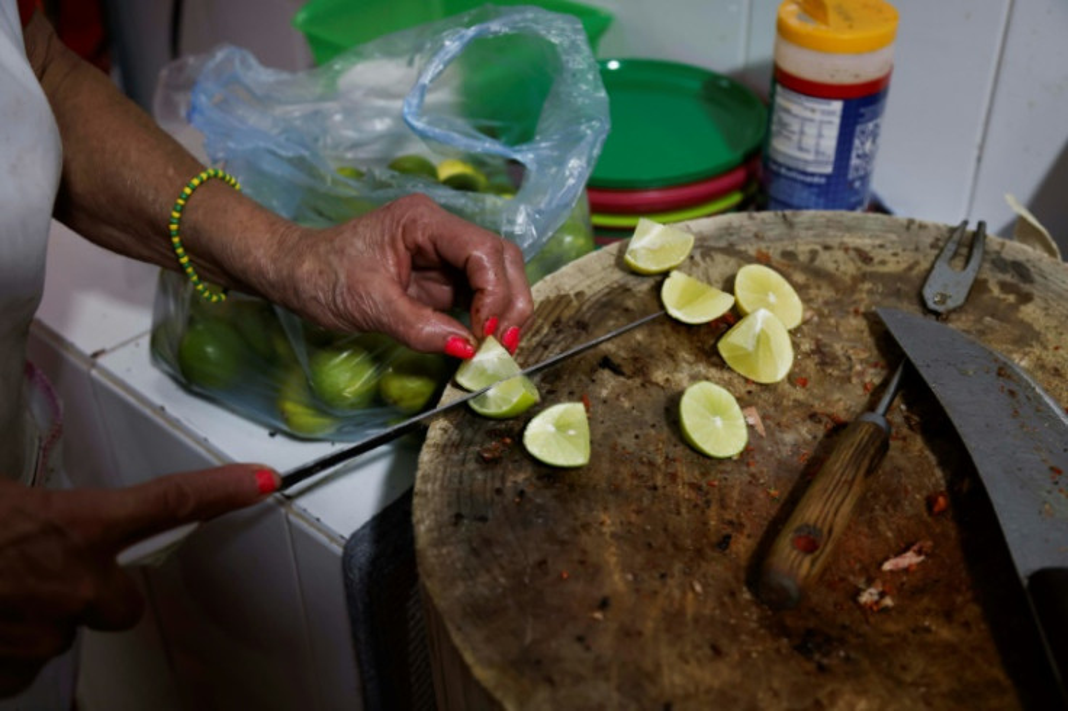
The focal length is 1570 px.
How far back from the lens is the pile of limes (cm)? 104.6
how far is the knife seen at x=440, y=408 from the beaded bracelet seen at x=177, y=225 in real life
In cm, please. 23.0
